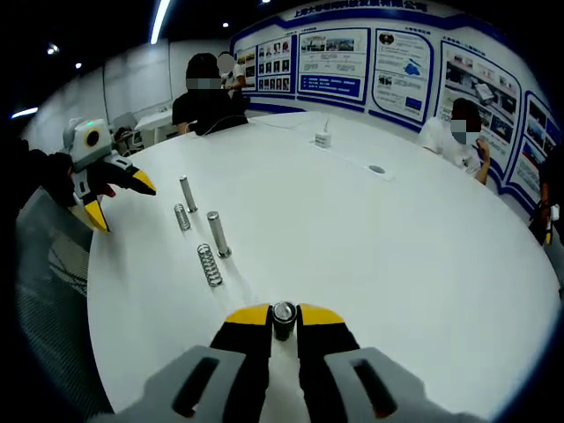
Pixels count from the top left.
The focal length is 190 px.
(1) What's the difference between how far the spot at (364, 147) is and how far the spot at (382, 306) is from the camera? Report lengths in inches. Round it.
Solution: Around 14 inches
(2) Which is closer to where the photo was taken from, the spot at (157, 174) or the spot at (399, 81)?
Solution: The spot at (157, 174)
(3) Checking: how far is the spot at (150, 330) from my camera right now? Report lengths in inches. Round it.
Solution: Around 5 inches
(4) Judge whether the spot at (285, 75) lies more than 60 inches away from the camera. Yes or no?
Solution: Yes
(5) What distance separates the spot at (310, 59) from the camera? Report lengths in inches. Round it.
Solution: Around 75 inches
